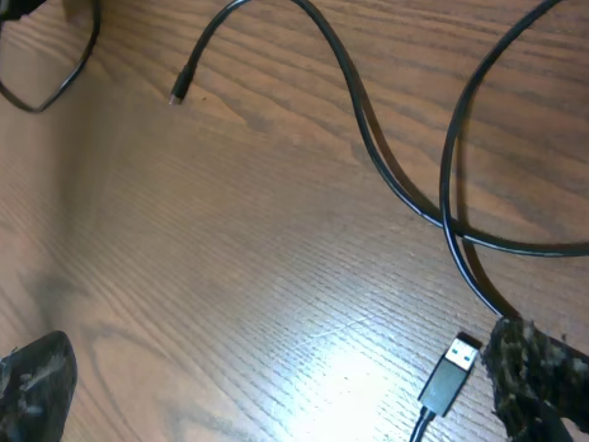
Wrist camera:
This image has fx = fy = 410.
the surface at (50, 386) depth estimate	8.3cm
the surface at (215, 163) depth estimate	29.4cm
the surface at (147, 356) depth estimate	31.5cm
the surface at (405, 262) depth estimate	22.9cm
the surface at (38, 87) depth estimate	40.9cm
